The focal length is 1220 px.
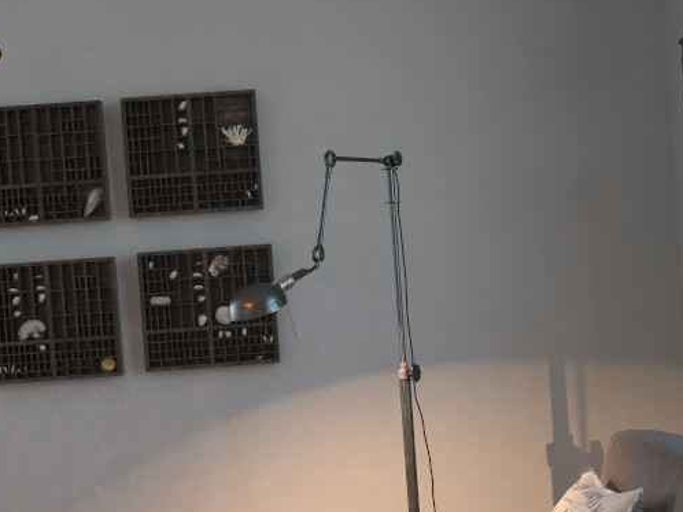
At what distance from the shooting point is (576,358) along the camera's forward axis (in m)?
4.30

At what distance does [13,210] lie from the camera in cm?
421

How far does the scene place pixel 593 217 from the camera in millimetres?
4330

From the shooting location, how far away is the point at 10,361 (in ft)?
13.7

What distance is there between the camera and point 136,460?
166 inches

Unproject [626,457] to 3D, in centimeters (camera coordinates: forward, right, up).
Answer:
(291, 68, -48)

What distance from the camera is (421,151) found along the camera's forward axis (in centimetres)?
433

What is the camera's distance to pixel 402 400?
3.48 meters

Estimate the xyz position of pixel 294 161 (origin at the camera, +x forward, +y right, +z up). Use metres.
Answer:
(4.31, -0.17, 0.33)

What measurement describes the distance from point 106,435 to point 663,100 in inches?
90.2

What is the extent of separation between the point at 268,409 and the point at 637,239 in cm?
143

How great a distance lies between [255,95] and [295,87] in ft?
0.48

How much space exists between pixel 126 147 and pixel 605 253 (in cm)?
172

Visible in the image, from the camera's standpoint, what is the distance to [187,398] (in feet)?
13.9

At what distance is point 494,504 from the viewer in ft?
14.0

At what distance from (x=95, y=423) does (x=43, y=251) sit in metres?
0.63

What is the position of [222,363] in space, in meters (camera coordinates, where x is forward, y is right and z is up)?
(4.20, -0.41, -0.37)

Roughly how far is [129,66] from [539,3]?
146 centimetres
